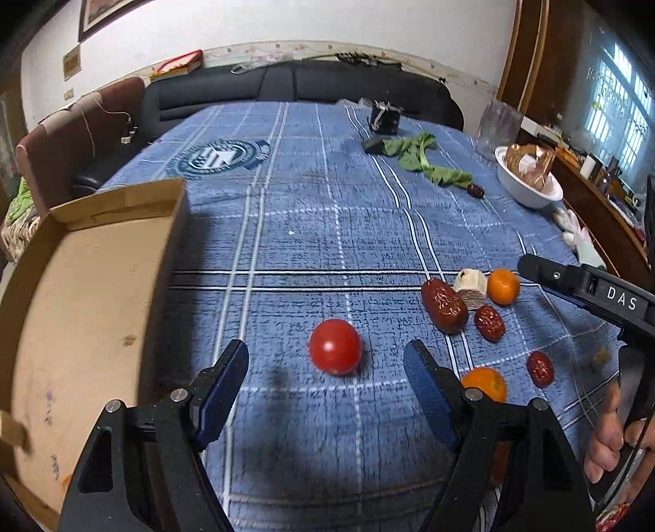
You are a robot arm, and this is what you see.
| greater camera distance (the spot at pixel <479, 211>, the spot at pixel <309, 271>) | The spot at pixel <479, 211>. |
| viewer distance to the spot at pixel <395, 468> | 4.2 inches. |
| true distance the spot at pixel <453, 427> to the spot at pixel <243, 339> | 5.1 inches. |
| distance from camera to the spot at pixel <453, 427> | 2.4 inches. |
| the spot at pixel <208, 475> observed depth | 3.6 inches. |
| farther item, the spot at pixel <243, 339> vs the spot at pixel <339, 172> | The spot at pixel <339, 172>. |
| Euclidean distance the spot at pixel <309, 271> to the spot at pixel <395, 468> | 5.9 inches. |
